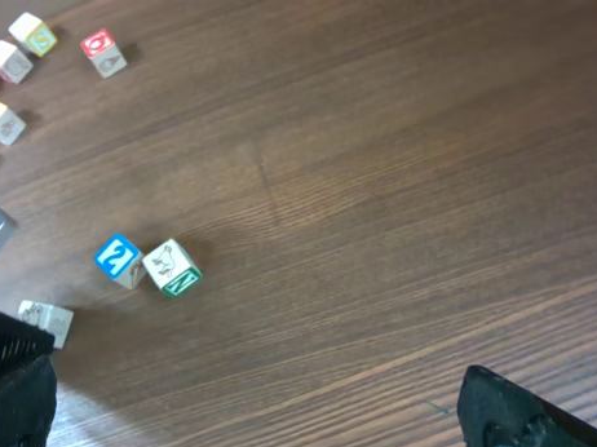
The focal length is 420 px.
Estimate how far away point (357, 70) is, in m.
0.392
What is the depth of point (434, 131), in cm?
35.2
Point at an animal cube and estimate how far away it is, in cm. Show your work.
Location: (173, 270)
Edges: (156, 248), (187, 289)
Size in pixels = √((187 − 156)² + (289 − 248)²) = 51 px
Real size ≈ 4.0 cm
Depth = focal length × real size / size in pixels = 420 × 4.0 / 51 = 32.9 cm
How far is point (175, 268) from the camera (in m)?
0.314
